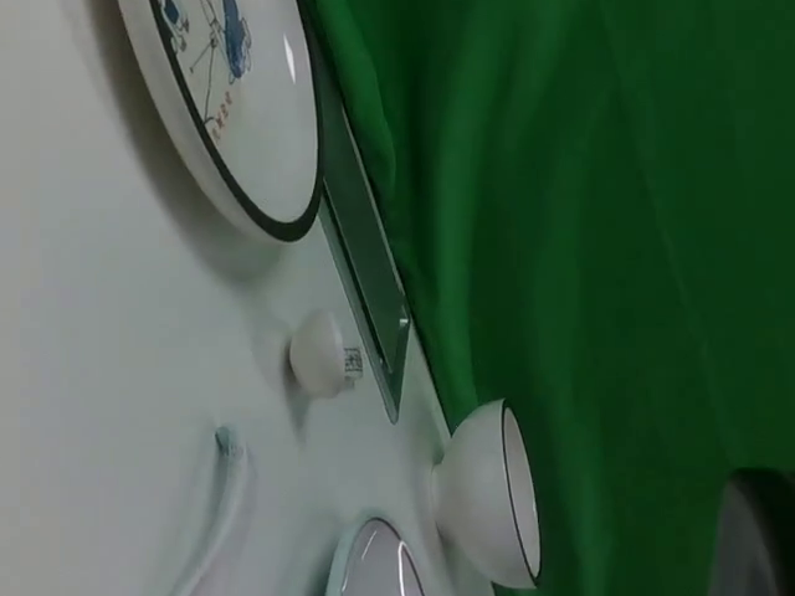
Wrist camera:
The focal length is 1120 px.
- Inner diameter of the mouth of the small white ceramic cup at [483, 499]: 103 mm
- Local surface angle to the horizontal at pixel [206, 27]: 0°
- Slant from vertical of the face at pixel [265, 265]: 90°
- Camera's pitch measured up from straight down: 78°
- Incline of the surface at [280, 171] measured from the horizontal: 29°
